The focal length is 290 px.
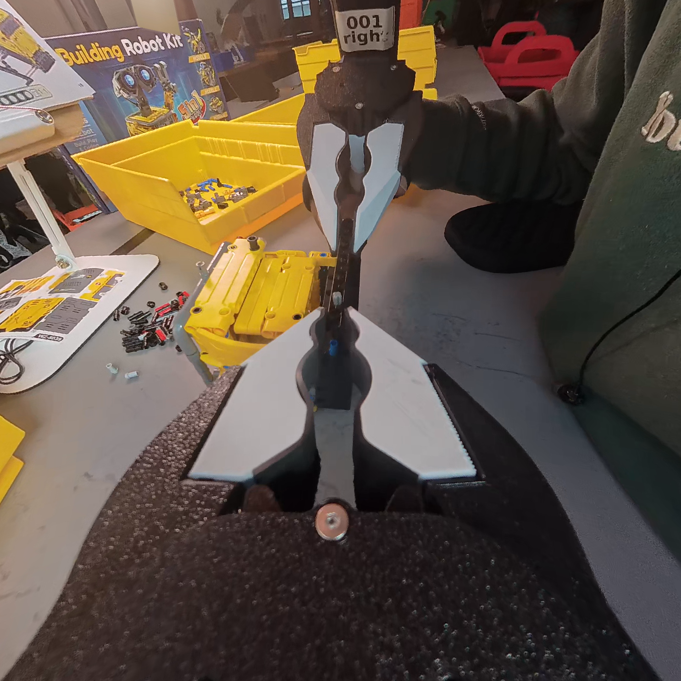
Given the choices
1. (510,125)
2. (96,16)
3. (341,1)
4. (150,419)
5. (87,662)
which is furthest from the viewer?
(96,16)

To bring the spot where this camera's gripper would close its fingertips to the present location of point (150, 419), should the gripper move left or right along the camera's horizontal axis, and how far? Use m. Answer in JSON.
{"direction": "left", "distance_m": 0.152}

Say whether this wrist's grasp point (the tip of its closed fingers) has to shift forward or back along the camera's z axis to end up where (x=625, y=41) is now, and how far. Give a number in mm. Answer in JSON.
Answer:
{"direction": "forward", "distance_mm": 56}

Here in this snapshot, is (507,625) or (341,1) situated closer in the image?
(507,625)

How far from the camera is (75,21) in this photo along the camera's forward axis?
44.7 centimetres

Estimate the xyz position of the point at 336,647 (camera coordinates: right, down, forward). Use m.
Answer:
(-0.001, 0.042, 0.039)

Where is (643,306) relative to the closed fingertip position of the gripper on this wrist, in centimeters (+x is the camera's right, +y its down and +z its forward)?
(16.7, -0.4, 0.5)

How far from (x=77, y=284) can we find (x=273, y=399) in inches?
16.35

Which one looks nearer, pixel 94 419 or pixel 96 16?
pixel 94 419

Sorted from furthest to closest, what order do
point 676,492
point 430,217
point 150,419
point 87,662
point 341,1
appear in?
1. point 430,217
2. point 150,419
3. point 341,1
4. point 676,492
5. point 87,662

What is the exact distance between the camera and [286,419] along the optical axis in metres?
0.077

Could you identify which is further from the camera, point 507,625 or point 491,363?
point 491,363

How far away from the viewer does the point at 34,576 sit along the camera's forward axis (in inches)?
6.54

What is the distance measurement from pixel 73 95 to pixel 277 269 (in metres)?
0.340

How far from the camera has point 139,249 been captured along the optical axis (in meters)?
0.429

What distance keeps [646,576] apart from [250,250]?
0.935 feet

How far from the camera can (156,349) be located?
28.3 centimetres

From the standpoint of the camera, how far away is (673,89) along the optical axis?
0.147 meters

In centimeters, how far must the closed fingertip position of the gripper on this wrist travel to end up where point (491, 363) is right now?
14.8

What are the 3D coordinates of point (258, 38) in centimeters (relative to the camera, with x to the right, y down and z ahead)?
(-92.2, -337.9, 319.3)

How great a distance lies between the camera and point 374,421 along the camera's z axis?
0.077m

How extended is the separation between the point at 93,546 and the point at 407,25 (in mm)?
3380

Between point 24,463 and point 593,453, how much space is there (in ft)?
1.305

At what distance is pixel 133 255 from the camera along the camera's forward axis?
42.0 centimetres

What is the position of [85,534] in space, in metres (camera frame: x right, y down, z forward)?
(-0.159, 0.121, 0.178)

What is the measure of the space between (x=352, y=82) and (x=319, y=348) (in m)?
0.210

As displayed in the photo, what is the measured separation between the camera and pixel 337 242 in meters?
0.188
